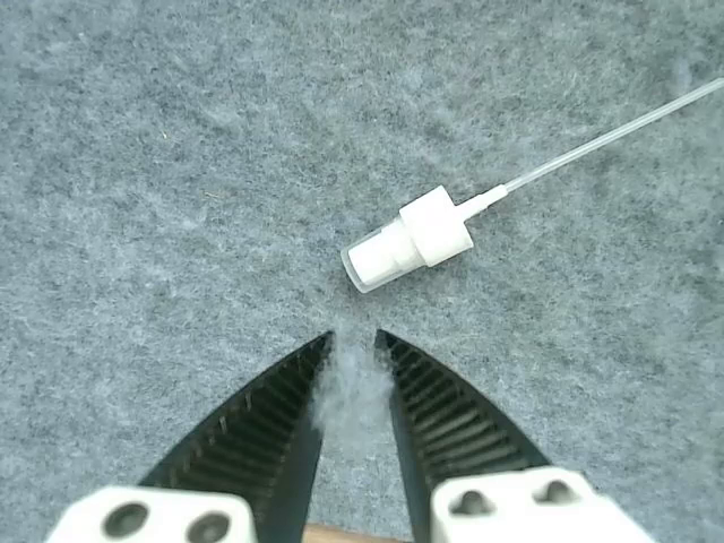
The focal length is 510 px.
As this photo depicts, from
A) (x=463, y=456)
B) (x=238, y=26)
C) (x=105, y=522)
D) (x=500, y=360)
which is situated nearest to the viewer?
(x=105, y=522)

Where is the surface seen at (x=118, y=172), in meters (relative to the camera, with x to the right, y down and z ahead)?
(-0.085, -0.034, 0.178)

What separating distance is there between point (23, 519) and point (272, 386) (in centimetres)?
16.7

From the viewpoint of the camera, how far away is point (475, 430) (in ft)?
0.319

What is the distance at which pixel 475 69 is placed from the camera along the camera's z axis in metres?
0.172

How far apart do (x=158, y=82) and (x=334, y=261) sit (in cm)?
8.5

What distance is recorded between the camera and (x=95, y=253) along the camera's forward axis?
18.4cm

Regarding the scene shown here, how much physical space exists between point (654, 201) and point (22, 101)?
222 millimetres

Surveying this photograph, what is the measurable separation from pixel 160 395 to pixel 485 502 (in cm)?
15.2

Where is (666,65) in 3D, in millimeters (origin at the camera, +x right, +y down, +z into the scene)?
(103, -69, 172)

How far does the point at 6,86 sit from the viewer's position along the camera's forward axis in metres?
0.173

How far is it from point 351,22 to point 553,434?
0.553 ft

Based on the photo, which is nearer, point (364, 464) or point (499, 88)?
point (499, 88)

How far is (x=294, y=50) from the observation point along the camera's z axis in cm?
17.1

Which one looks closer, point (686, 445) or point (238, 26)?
point (238, 26)

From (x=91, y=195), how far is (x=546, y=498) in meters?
0.171

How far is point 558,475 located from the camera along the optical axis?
0.079m

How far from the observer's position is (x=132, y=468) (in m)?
0.200

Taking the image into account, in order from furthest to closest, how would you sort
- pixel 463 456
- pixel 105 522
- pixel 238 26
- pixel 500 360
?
pixel 500 360 → pixel 238 26 → pixel 463 456 → pixel 105 522

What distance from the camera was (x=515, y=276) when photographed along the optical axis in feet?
0.610

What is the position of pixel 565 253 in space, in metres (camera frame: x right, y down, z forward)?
(0.073, -0.006, 0.184)

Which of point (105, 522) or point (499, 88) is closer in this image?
point (105, 522)

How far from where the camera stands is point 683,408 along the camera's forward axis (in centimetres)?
19.8
